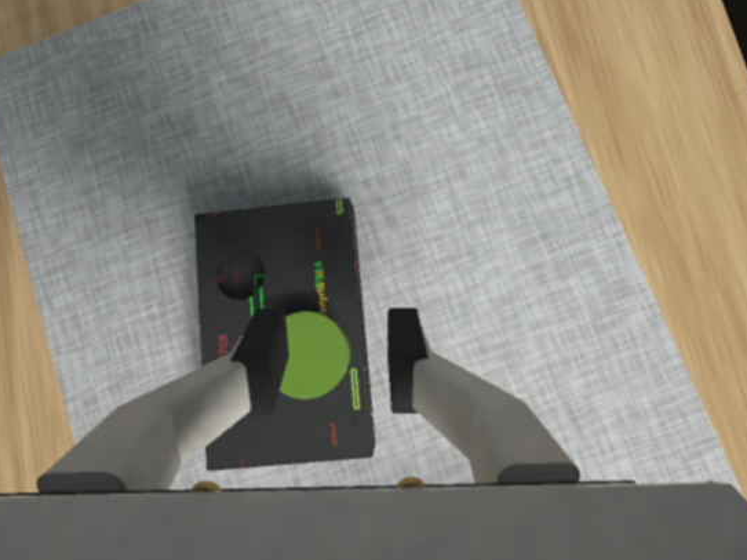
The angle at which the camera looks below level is 84 degrees.
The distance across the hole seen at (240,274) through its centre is 2.1 cm.
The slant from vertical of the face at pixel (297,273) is 90 degrees.
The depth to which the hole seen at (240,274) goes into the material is 0.6 cm.
